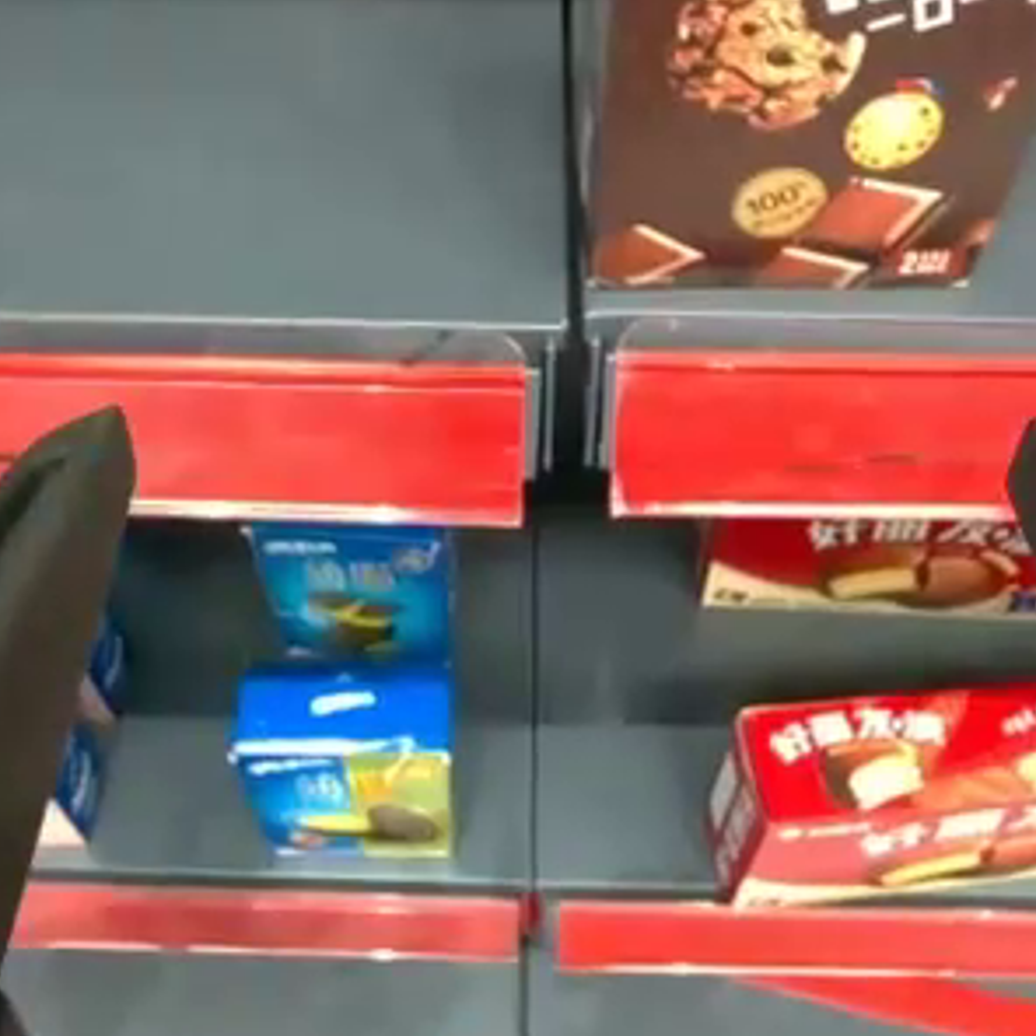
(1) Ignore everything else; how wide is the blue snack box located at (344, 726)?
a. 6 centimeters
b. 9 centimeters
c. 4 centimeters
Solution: b.
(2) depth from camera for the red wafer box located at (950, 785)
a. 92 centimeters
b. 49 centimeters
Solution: b.
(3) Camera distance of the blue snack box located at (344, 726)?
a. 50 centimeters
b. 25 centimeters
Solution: a.
